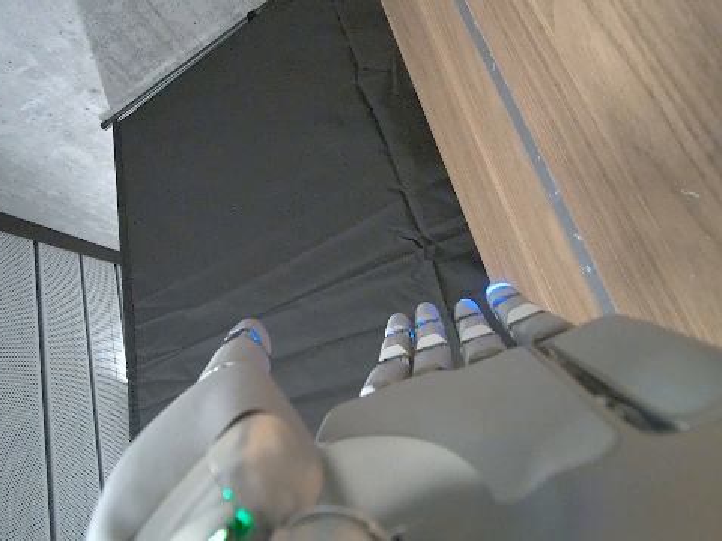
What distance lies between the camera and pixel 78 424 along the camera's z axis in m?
1.30

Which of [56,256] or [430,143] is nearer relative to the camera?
[430,143]

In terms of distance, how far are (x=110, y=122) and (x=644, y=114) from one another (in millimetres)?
1342

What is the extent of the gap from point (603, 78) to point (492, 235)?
0.849ft

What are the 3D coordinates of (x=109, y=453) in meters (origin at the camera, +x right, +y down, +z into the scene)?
(-1.126, 0.750, 1.385)

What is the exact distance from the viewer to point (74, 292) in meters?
1.46

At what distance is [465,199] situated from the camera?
506 millimetres

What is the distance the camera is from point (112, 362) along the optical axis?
1.53m

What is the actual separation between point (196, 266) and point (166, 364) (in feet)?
0.75

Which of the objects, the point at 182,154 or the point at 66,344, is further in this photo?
the point at 66,344

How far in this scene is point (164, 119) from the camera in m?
0.97

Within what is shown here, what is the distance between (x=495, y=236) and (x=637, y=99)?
263mm

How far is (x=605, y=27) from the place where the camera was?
0.18 meters

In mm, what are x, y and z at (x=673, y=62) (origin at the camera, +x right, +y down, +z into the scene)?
(128, -78, 150)

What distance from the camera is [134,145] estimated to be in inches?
38.75

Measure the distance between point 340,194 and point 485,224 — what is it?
0.35m

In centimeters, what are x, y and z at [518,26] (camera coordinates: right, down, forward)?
(10.9, -15.6, 24.8)

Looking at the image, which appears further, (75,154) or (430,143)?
(75,154)

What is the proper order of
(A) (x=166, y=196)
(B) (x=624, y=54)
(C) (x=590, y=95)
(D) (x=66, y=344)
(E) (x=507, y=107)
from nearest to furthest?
1. (B) (x=624, y=54)
2. (C) (x=590, y=95)
3. (E) (x=507, y=107)
4. (A) (x=166, y=196)
5. (D) (x=66, y=344)

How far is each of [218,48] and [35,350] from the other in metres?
1.28

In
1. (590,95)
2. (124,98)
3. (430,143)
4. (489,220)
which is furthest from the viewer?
(124,98)

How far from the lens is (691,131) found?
5.94 inches

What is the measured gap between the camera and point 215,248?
31.63 inches
